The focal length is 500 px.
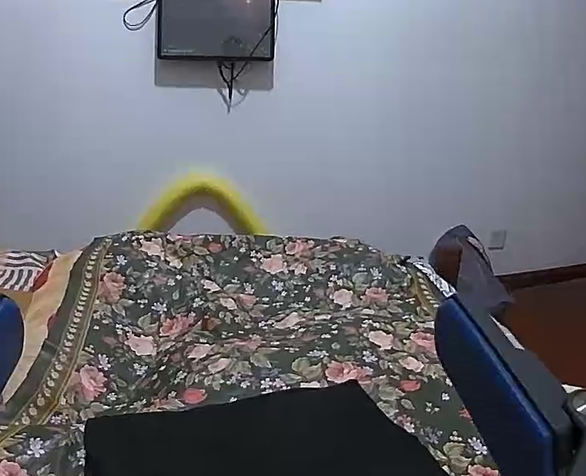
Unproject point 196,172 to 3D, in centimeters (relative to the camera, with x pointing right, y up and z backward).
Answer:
(-35.1, 23.7, -178.0)

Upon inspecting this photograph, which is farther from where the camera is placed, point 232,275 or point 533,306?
point 533,306

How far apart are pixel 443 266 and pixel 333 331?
69.6cm

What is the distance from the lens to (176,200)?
1784 millimetres

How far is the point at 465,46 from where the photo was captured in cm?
180.6

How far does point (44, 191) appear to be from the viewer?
1.693 meters

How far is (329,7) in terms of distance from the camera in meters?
1.662

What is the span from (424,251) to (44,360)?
168.8cm

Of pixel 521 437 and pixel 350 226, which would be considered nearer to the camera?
pixel 521 437

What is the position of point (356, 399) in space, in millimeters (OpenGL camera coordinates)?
(76, -188, -553)

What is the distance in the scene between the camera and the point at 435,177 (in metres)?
1.966

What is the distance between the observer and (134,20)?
1.556 meters

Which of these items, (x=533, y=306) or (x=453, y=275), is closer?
(x=453, y=275)

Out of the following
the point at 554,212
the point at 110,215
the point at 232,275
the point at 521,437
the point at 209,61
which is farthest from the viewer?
the point at 554,212

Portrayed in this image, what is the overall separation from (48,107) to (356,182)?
119.6cm

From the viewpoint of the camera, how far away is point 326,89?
1762 mm

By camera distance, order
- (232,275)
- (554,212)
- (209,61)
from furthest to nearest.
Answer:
(554,212)
(209,61)
(232,275)

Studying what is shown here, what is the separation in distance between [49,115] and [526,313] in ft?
6.878

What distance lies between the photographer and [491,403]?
0.096 metres

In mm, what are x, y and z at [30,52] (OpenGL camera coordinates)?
(-943, 651, -1515)

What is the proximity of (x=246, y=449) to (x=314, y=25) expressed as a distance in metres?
1.554

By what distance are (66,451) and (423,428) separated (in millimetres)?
411

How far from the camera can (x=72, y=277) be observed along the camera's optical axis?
91.1 centimetres
